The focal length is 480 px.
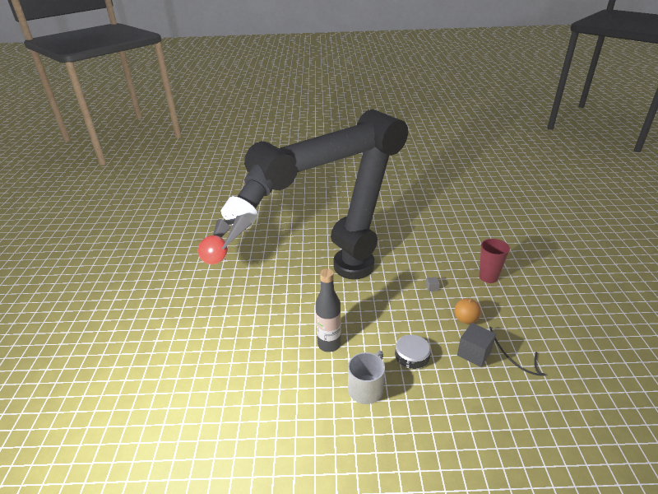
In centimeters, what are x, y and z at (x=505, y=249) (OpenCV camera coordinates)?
(50.2, 0.8, 135.6)

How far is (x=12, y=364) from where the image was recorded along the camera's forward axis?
1186 mm

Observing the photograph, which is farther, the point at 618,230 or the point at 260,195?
the point at 618,230

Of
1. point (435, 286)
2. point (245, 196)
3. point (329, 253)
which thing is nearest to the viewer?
point (245, 196)

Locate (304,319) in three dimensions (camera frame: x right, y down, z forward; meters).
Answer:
(-0.065, 0.194, 1.287)

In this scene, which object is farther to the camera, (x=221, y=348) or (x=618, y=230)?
(x=618, y=230)

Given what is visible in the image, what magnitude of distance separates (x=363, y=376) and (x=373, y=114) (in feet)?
2.183

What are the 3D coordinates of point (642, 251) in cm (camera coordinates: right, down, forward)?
(97.9, 1.4, 148.8)

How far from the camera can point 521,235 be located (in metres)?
1.572

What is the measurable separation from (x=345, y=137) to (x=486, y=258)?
0.523 meters

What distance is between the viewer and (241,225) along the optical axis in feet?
3.533

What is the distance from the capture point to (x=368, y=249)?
1.380 metres

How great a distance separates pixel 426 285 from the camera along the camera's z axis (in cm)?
137.6

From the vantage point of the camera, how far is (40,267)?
4.917 ft

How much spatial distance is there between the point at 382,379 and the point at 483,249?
514 mm

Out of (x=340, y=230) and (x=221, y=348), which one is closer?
(x=221, y=348)

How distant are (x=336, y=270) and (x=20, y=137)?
189.6 centimetres

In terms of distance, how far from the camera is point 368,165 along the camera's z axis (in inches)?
50.08

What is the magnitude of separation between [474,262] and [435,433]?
61.8 centimetres

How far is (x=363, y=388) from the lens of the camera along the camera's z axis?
3.391 ft

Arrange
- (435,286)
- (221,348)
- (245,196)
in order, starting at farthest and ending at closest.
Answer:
(435,286)
(221,348)
(245,196)

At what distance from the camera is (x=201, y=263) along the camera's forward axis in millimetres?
1498

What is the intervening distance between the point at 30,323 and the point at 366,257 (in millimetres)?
944
